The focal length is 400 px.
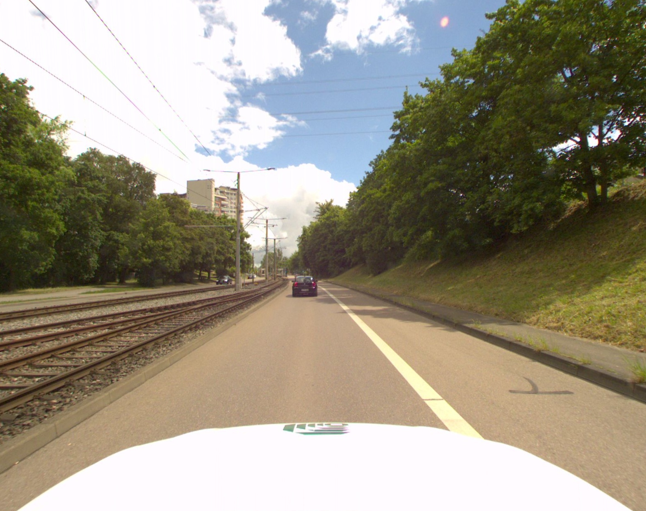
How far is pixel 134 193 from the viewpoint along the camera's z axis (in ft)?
172

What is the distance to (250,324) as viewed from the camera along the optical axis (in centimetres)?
1217

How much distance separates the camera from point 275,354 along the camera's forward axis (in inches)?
296

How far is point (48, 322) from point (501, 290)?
1550cm

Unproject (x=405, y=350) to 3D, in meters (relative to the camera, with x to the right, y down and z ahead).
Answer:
(1.62, 1.86, 7.89)

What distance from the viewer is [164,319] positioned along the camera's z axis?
13304 millimetres

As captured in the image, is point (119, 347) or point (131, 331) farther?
point (131, 331)

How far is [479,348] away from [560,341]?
1415mm

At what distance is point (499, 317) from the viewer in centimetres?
1172

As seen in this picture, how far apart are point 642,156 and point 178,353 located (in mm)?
18269

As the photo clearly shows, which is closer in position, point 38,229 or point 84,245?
point 38,229

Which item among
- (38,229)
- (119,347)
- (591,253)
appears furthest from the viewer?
(38,229)

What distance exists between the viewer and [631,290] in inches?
363

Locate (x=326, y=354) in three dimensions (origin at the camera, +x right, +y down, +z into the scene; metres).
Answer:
(0.05, 1.84, 7.49)

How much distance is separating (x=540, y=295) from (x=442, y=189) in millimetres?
13785

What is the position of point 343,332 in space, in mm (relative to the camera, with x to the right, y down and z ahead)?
(524, 2000, 10480)

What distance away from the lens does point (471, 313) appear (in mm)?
12861

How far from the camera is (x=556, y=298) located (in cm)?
1067

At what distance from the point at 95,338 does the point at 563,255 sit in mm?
15470

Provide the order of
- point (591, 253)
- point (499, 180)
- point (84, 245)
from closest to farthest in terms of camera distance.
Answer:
point (591, 253), point (499, 180), point (84, 245)

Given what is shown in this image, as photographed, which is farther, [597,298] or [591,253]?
[591,253]

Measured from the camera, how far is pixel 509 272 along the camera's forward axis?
666 inches

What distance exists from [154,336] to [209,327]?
1.45m
